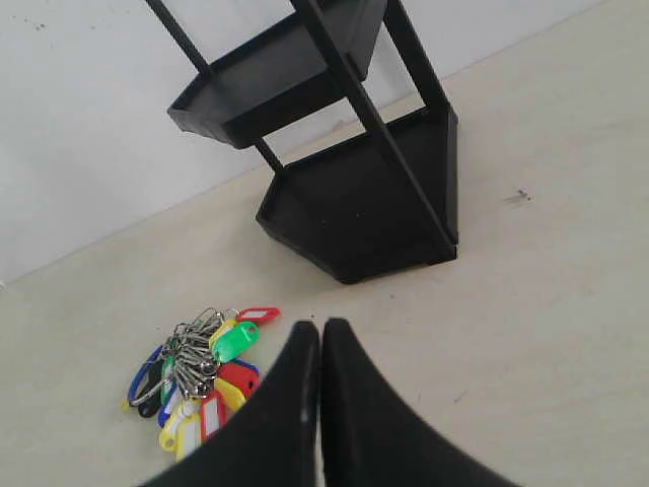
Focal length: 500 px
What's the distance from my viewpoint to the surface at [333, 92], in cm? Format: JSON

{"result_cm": 32}

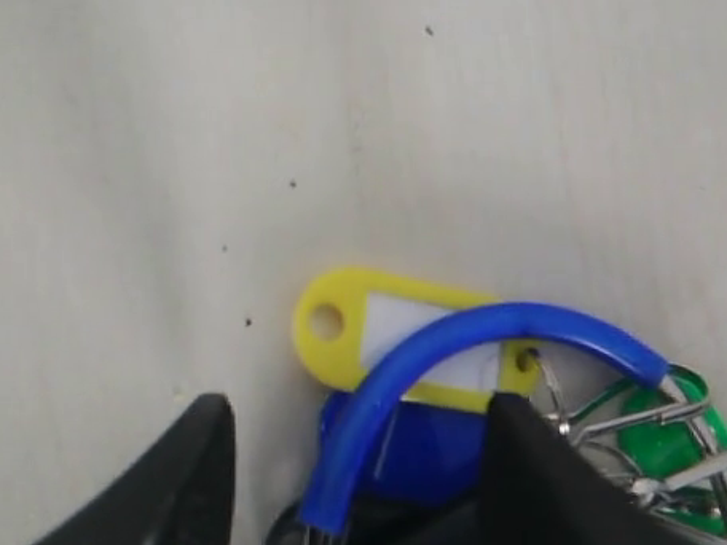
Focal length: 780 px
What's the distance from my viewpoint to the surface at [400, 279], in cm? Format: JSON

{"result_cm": 14}

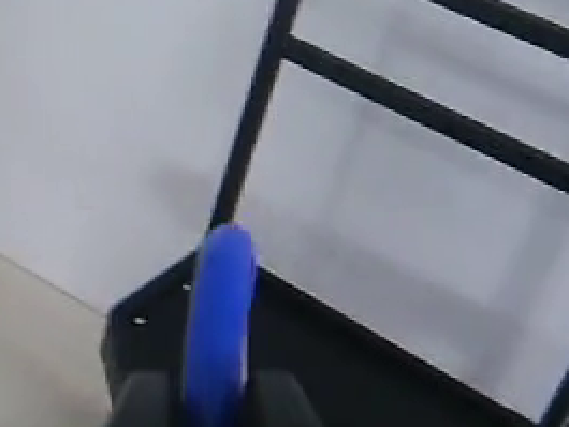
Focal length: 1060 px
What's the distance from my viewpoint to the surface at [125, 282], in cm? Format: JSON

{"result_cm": 84}

